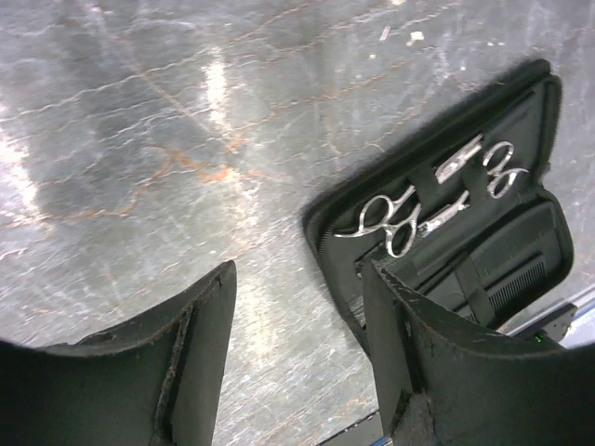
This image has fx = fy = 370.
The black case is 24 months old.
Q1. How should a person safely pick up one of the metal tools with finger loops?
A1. By the finger loops, blades closed

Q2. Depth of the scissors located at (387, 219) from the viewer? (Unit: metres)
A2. 0.235 m

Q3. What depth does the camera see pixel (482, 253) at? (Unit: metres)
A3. 0.307 m

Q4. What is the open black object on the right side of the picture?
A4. It is a black case with metal tools held inside.

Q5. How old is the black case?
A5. 24 months

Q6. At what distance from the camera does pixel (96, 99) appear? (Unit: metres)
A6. 0.146 m

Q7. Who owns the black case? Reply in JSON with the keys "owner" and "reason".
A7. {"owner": null, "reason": "The photo does not show who owns the case."}

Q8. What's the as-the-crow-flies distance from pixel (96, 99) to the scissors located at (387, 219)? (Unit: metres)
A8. 0.171 m

